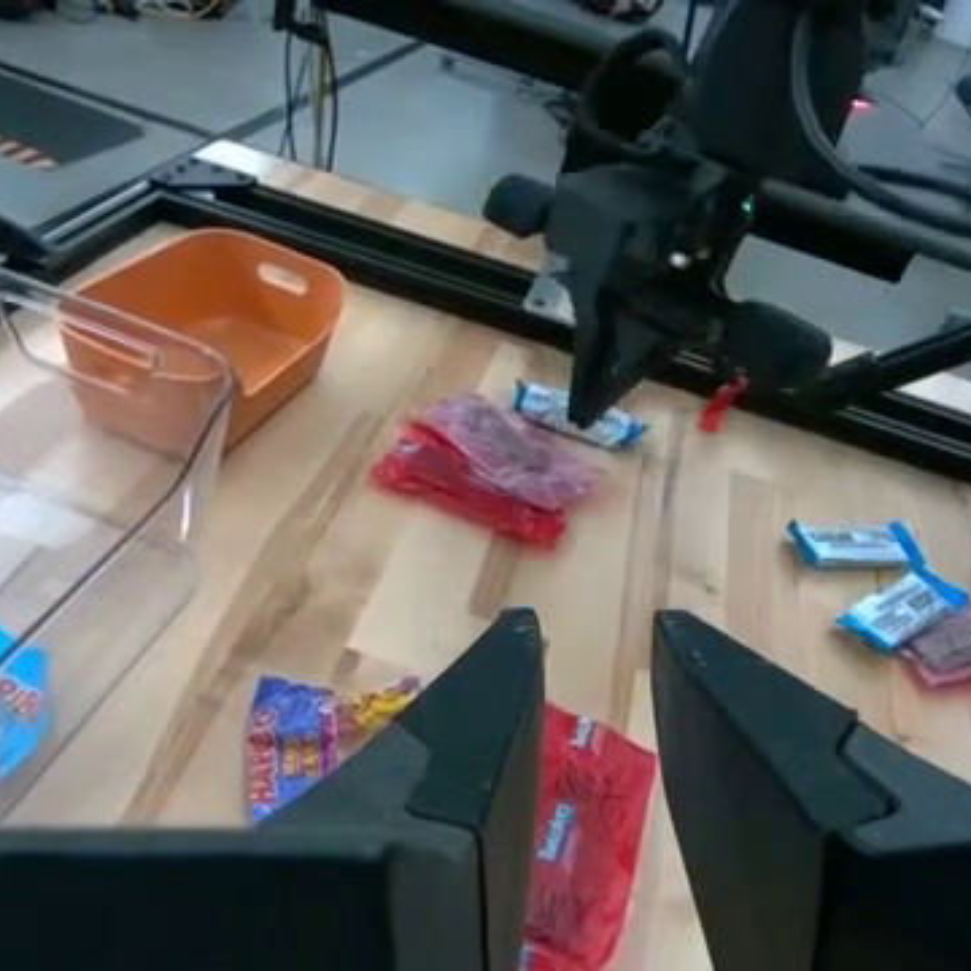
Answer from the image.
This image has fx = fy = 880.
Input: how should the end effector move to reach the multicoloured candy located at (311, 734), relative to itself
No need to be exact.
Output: I can touch the multicoloured candy located at (311, 734) with my fingertips by moving 92 mm to the left, 148 mm down and 190 mm forward.
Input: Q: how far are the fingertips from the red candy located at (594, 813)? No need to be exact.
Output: The separation between the fingertips and the red candy located at (594, 813) measures 264 mm.
